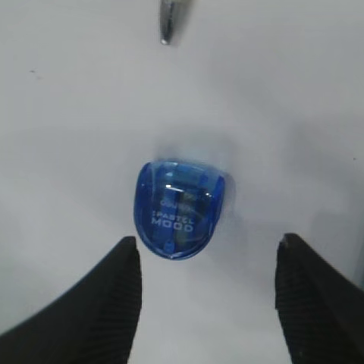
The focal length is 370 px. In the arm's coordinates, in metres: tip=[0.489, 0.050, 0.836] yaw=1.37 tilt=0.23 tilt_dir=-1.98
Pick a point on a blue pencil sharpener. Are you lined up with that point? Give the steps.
Blue pencil sharpener: at (179, 210)
Where the gripper would land: (224, 196)
Gap right in the picture ≈ -0.017 m
Gap up in the picture ≈ -0.003 m
Picture right, in the arm's axes = (cos(yaw), sin(yaw)) = (cos(1.37), sin(1.37)) = (0.199, 0.980)
Picture up, in the arm's axes = (-sin(yaw), cos(yaw)) = (-0.980, 0.199)
Move = gap right × picture right + gap up × picture up = -0.017 × (0.199, 0.980) + (-0.003) × (-0.980, 0.199) = (0.000, -0.017) m
Goal = tip + move = (0.489, 0.050) + (0.000, -0.017) = (0.489, 0.033) m
Length of the move = √(0.000² + (-0.017)²) = 0.017 m
Lined up (within 0.02 m)? 0.017 < 0.02, so yes
